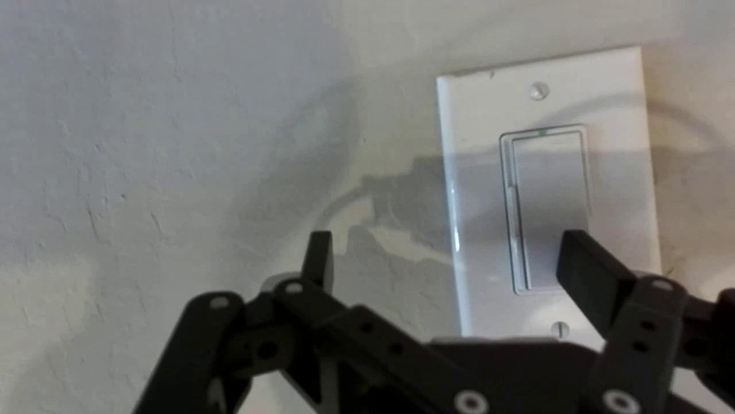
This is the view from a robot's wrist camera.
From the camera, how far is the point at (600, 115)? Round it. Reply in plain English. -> The point at (600, 115) appears at a camera distance of 17 centimetres.
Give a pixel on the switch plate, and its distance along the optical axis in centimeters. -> (542, 197), 17 centimetres
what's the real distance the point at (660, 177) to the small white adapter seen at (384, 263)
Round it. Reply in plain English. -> I'd need a view that shows the small white adapter, and this one doesn't.
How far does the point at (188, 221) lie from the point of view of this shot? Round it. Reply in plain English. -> The point at (188, 221) appears at a camera distance of 21 centimetres.
